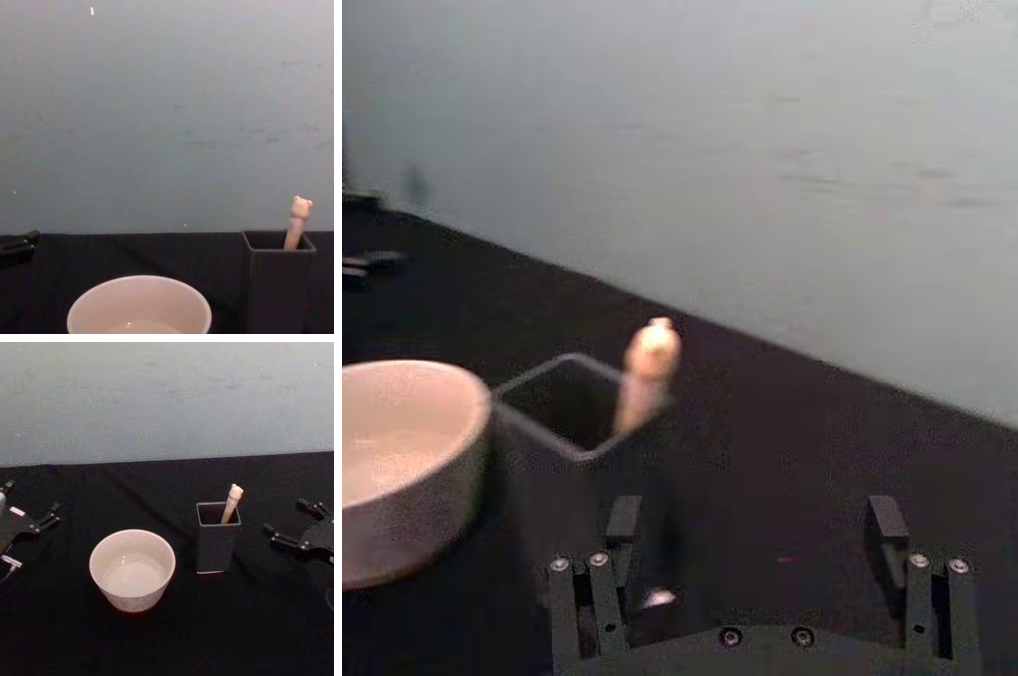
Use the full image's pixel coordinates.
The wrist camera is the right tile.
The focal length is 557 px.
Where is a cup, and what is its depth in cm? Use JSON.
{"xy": [430, 496], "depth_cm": 27.6}
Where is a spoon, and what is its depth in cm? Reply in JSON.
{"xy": [649, 370], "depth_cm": 21.2}
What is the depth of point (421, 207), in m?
0.838
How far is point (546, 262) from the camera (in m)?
0.694
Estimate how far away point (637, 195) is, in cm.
57.9
